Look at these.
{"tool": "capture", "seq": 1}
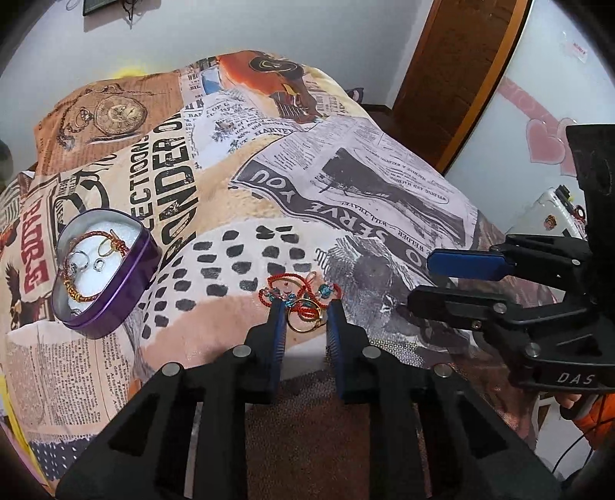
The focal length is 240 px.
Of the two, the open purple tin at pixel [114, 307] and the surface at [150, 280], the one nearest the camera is the open purple tin at pixel [114, 307].
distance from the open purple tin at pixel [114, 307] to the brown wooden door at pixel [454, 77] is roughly 2045 mm
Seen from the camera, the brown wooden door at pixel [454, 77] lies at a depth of 1144 mm.
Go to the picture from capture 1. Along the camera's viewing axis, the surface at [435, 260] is 138 mm out.
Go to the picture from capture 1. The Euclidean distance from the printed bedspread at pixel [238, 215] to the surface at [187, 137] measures 173 mm.
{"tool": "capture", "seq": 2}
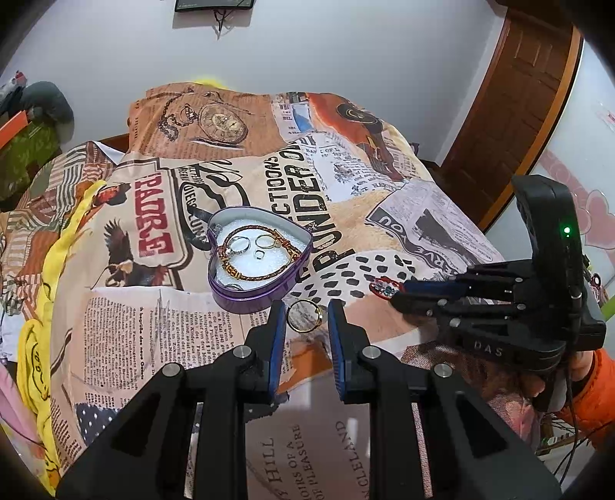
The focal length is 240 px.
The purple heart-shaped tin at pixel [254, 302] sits 184 mm from the camera.
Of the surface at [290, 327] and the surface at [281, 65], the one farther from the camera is the surface at [281, 65].
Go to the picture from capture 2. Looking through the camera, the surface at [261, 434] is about 113 mm away.
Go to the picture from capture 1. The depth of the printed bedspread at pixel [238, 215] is 151 mm.
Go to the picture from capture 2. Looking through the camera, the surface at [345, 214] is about 286 mm away.
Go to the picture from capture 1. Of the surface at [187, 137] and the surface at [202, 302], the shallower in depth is the surface at [202, 302].
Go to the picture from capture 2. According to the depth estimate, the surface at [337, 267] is 211 mm from the camera.
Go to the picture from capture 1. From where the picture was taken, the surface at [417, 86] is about 1464 mm away.
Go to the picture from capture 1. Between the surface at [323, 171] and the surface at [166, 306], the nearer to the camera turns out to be the surface at [166, 306].
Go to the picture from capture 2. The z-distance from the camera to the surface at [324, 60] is 1075 mm.
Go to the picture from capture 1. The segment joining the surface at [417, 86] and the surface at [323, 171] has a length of 1967 mm.
